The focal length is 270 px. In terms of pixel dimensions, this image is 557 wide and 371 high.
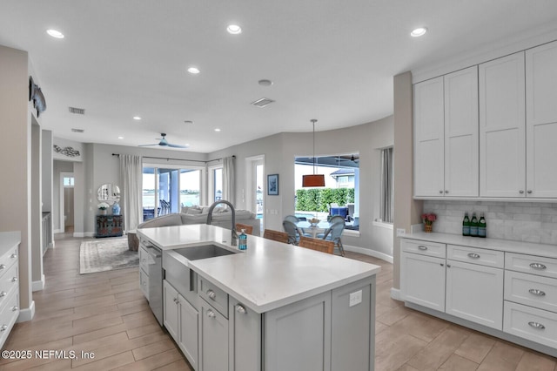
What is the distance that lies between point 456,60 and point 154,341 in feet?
13.8

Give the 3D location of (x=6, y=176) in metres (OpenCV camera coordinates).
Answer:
(-2.80, -0.09, 2.77)

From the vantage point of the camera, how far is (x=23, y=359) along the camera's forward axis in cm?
228

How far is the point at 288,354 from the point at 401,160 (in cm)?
281

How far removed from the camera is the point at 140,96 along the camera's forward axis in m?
4.13

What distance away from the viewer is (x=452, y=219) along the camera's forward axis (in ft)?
10.7

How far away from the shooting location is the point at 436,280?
292cm

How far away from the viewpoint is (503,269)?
2480 millimetres

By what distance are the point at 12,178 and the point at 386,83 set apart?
450 centimetres

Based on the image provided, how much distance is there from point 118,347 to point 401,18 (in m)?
3.80

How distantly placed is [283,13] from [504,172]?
259 centimetres

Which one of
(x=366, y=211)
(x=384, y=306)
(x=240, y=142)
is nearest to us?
(x=384, y=306)

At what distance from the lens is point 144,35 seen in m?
2.51

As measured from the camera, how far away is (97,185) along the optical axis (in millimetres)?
8227

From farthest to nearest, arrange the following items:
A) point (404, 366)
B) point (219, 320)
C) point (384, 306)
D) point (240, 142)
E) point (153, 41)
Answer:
point (240, 142) > point (384, 306) > point (153, 41) > point (404, 366) > point (219, 320)

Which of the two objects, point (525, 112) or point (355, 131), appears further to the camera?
point (355, 131)

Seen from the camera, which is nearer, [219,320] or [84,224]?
[219,320]

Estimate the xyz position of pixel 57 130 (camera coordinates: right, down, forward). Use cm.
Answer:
(-536, -134, 654)

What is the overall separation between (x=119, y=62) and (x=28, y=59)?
90 centimetres

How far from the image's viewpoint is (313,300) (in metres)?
1.41

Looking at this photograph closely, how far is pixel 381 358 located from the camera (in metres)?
2.28

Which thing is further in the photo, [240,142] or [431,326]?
[240,142]

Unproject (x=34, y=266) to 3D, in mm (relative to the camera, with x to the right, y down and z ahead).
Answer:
(-3393, 1131, 3738)
